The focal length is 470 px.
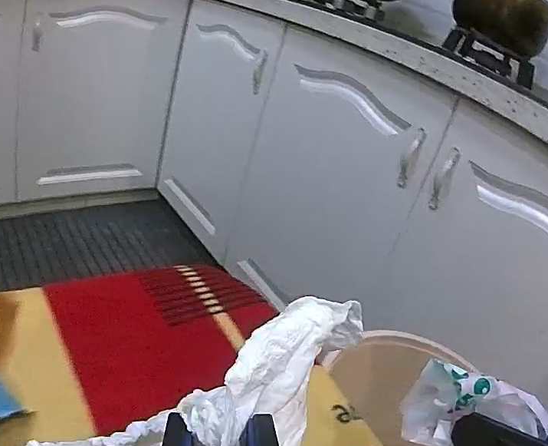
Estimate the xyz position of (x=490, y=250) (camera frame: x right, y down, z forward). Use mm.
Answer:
(327, 28, 660)

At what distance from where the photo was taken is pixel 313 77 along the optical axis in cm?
93.5

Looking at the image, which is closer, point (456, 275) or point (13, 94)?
point (456, 275)

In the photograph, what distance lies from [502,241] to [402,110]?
27.4 centimetres

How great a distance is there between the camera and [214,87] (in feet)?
4.003

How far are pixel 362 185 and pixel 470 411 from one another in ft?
2.332

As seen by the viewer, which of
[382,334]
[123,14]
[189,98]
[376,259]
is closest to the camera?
[382,334]

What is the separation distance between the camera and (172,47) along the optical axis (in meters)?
1.327

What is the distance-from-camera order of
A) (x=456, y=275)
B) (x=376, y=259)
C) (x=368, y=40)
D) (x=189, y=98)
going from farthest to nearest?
(x=189, y=98), (x=376, y=259), (x=368, y=40), (x=456, y=275)

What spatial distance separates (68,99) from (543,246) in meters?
1.201

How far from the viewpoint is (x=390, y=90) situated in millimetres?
788

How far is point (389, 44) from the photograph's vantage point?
74.7 centimetres

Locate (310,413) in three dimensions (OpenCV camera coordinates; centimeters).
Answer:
(2.8, 13.6, 32.3)

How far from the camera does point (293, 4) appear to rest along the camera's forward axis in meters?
0.918

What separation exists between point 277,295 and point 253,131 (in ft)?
1.279

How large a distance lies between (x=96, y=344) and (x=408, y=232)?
0.591 m

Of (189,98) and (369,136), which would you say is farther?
(189,98)

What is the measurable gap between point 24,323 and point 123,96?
1.133 m

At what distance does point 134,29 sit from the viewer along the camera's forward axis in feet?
4.029

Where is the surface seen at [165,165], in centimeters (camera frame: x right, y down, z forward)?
(-34.6, -19.3, 150.2)

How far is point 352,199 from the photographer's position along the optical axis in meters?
0.883

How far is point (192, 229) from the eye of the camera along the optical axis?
1382 millimetres
